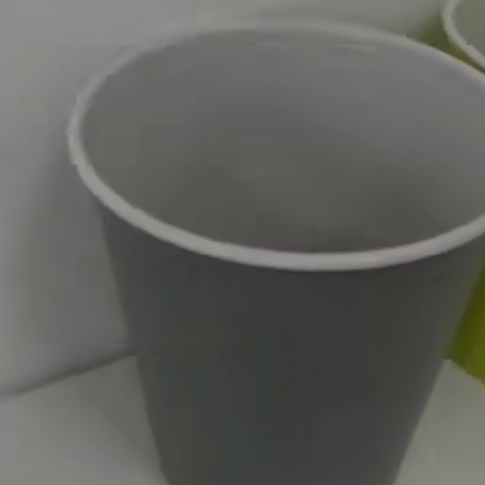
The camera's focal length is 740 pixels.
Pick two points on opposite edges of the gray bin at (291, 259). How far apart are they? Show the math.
Physical size ≈ 25.8 cm
Opposite edges: (267, 25), (396, 471)
Apparent size = √((396 - 267)² + (471 - 25)²) = 464 px
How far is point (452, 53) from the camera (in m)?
0.43
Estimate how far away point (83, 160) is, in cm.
30.7
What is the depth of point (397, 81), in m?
0.40
